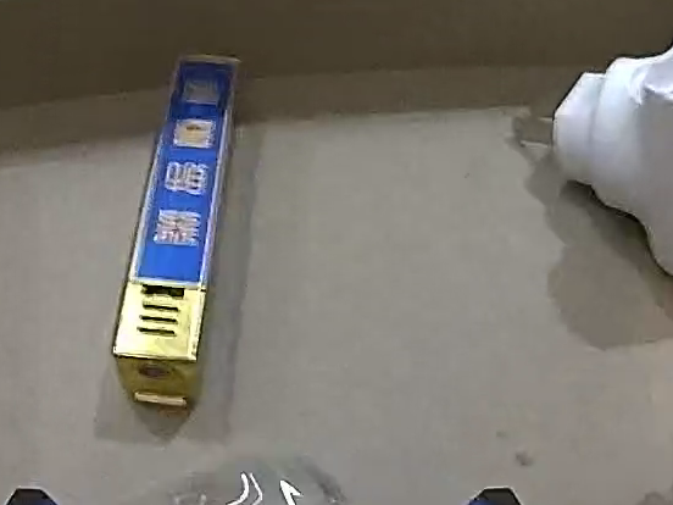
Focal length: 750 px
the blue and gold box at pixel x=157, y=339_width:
15mm
